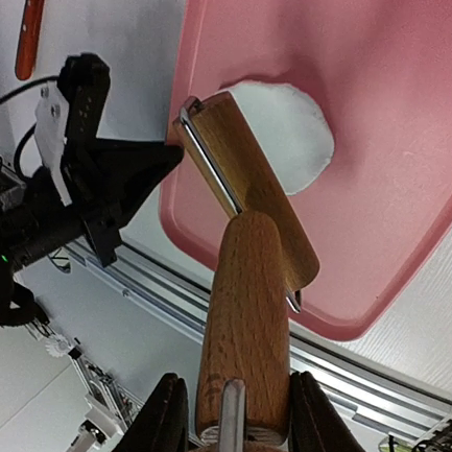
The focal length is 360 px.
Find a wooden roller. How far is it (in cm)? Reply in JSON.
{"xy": [221, 125], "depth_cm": 16.2}
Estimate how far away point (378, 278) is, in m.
0.262
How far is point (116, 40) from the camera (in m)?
0.287
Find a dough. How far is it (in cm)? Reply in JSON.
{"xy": [286, 120], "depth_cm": 23.5}
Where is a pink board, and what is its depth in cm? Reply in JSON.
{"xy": [419, 50], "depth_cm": 17.5}
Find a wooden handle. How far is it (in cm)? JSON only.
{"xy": [246, 339], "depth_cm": 9.3}
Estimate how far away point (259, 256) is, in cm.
12.4
